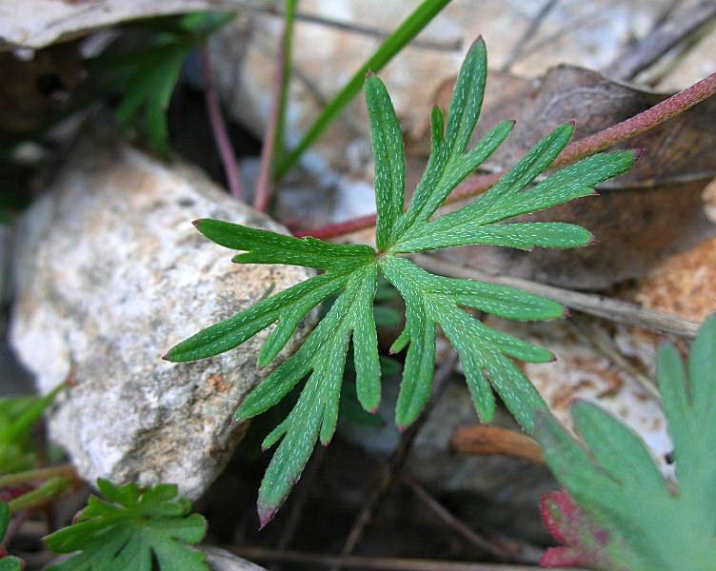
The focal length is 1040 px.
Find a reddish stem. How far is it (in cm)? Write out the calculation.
Position in the image: (270, 135)
Opposite edges: (261, 211), (286, 27)
Span in the image = √((286 - 261)² + (211 - 27)²) = 186 px
Physical span ≈ 2.8 cm
Depth = focal length × physical span / span in the image = 1040 × 2.8 / 186 = 15.7 cm
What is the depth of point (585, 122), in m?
0.134
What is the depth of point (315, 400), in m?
0.115
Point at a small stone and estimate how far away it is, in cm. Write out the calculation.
Position in the image: (134, 313)
Opposite edges: (111, 145), (166, 482)
Span in the image = √((166 - 111)² + (482 - 145)²) = 341 px
Physical span ≈ 4.6 cm
Depth = focal length × physical span / span in the image = 1040 × 4.6 / 341 = 14.0 cm
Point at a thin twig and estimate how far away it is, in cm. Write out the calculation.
Position in the image: (573, 300)
Opposite edges: (413, 257), (696, 331)
Span in the image = √((696 - 413)² + (331 - 257)²) = 293 px
Physical span ≈ 3.9 cm
Depth = focal length × physical span / span in the image = 1040 × 3.9 / 293 = 13.8 cm
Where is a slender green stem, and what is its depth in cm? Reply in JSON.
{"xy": [41, 494], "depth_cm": 13.2}
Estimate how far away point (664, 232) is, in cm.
14.3
